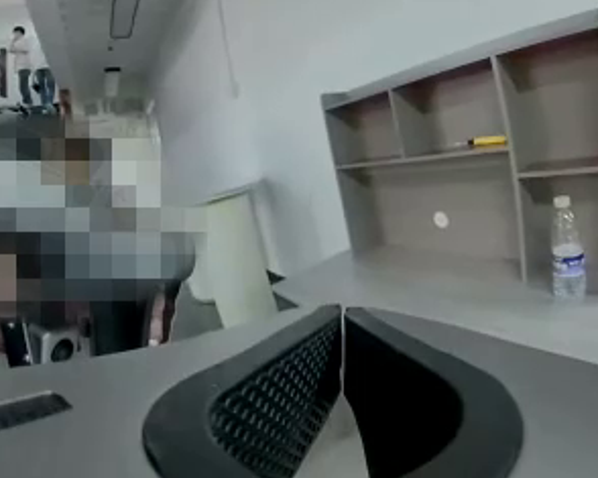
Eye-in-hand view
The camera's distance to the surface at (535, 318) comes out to 19.9 in.
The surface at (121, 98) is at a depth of 137.3 in.
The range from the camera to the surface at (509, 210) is 27.5 in.
